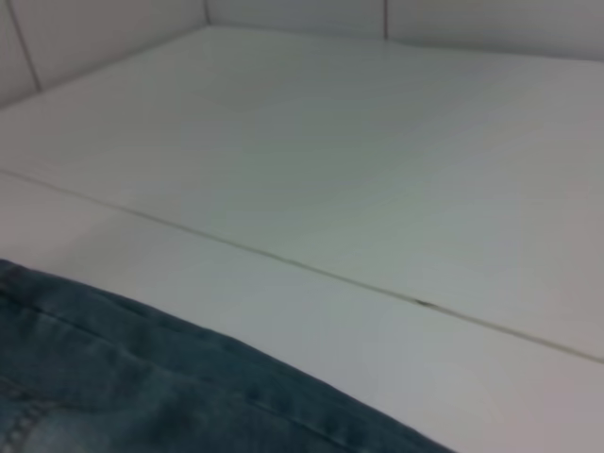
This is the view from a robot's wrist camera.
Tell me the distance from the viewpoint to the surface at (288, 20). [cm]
Around 104.4 centimetres.
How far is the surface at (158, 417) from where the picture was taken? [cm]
Around 32.1 centimetres.
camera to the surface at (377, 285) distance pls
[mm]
Around 431 millimetres.
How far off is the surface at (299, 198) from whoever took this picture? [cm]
Around 55.4 centimetres.
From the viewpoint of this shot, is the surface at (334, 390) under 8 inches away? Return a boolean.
False
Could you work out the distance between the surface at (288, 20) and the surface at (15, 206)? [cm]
Around 63.4 centimetres.
